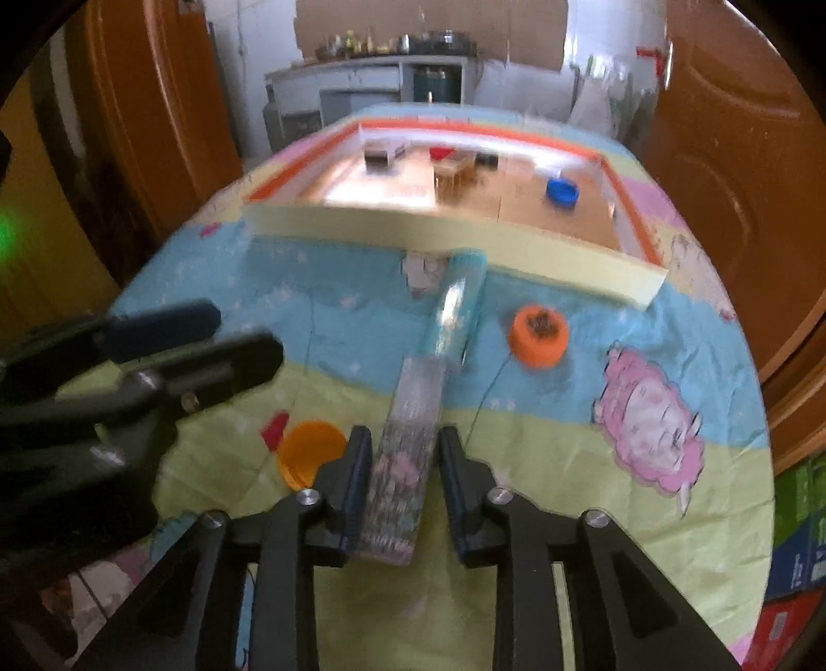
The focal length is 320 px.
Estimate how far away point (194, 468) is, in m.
0.121
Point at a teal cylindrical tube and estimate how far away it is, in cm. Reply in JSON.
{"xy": [451, 327], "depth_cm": 14.8}
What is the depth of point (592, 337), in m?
0.153
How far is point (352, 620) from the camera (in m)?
0.085
